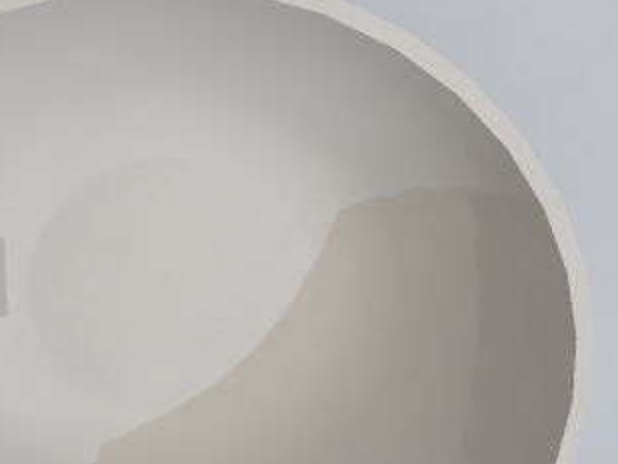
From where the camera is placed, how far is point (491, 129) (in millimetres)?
158

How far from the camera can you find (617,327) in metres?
0.22

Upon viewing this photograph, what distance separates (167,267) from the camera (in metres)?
0.20

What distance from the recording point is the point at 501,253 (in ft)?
0.60

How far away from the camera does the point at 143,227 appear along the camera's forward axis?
0.659ft

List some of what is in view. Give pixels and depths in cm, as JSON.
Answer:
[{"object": "bowl", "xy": [167, 325], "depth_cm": 21.0}]
